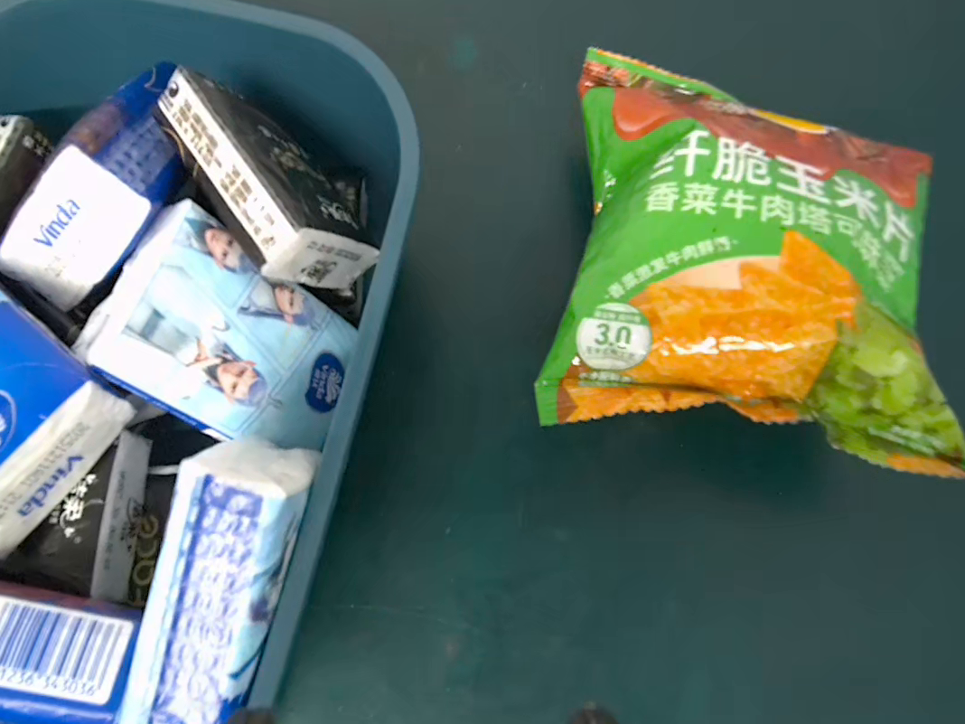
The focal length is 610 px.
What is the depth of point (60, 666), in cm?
15.8
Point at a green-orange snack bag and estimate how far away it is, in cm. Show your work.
Pixel: (744, 288)
Edges: (758, 420), (796, 120)
Size in pixels = √((796 - 758)² + (420 - 120)²) = 302 px
Physical size ≈ 9.6 cm
Depth = focal length × physical size / size in pixels = 610 × 9.6 / 302 = 19.4 cm
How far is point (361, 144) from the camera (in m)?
0.216
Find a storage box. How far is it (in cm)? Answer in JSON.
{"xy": [46, 47], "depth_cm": 21.4}
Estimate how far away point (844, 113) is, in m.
0.258
